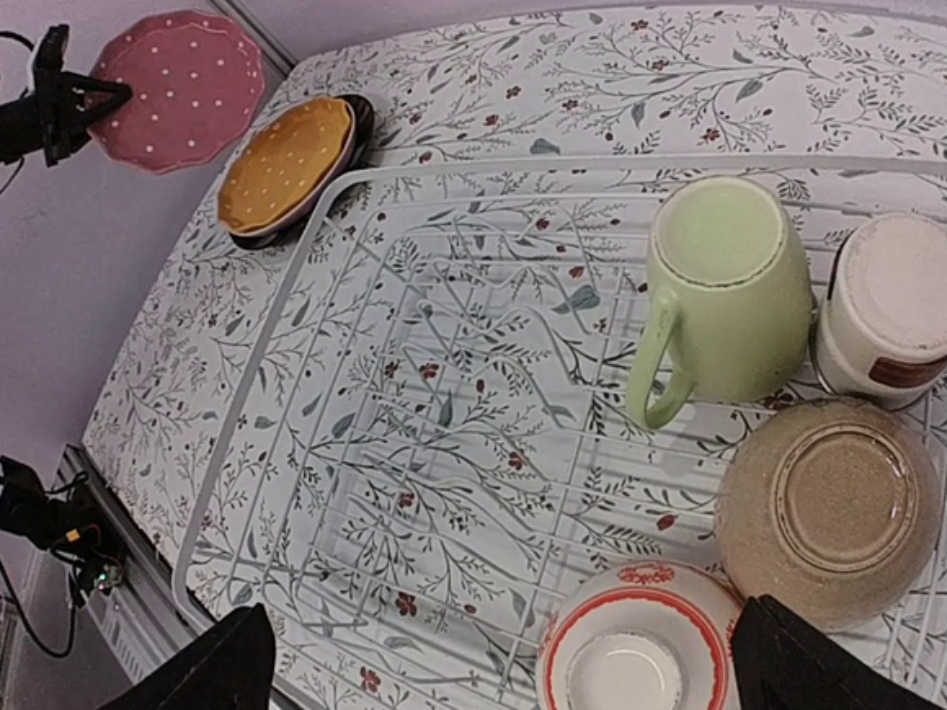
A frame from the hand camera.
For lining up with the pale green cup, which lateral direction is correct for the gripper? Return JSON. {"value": "right"}
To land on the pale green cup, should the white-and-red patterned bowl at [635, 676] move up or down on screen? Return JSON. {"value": "up"}
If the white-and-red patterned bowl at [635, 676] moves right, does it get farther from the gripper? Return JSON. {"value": true}
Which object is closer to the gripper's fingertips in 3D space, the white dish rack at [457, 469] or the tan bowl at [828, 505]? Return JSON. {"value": "tan bowl"}
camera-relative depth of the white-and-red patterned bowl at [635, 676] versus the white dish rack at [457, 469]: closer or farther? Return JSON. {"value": "closer"}
